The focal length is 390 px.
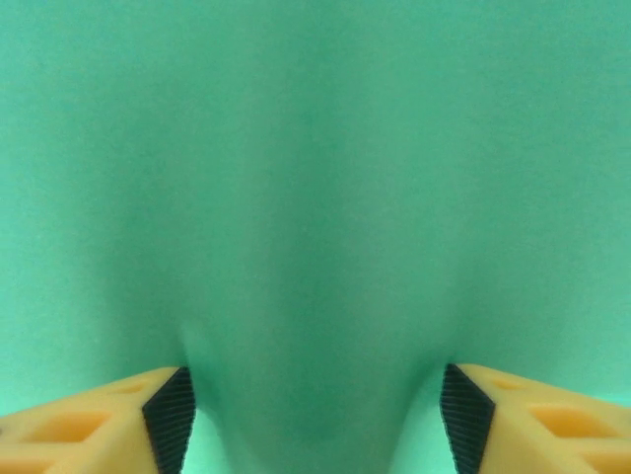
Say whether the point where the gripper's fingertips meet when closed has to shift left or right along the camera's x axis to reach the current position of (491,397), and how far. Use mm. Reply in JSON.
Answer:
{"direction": "right", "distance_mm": 32}

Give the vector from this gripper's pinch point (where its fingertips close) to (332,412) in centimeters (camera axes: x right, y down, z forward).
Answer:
(0.4, 0.7, 0.2)

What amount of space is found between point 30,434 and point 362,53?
8.3cm

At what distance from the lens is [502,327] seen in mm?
85

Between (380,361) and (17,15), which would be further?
(380,361)

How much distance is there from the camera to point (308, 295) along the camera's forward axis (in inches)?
3.25

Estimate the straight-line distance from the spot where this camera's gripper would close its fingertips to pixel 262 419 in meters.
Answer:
0.02

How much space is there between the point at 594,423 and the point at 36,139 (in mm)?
110

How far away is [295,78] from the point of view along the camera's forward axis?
0.220ft

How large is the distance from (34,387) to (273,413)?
0.190ft

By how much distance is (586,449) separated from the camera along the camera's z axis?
0.06 m

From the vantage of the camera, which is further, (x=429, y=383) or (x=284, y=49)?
(x=429, y=383)

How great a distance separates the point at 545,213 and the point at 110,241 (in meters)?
0.09

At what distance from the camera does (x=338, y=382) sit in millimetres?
91

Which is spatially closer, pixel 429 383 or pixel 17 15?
pixel 17 15

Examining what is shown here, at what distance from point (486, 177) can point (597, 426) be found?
46mm

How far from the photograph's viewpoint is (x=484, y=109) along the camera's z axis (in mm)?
69

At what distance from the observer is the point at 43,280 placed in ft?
0.27

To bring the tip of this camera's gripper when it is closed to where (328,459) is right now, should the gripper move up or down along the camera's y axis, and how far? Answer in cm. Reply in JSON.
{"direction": "down", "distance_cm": 2.2}

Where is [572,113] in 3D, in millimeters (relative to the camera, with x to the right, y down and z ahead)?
(47, -22, 69)

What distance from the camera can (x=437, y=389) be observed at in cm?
9.2

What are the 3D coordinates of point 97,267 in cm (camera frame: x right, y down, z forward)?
(-4.5, 0.6, 8.1)

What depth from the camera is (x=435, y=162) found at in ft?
0.24

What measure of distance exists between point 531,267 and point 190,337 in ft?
0.25

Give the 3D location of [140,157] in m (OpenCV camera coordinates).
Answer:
(-0.032, -0.015, 0.072)
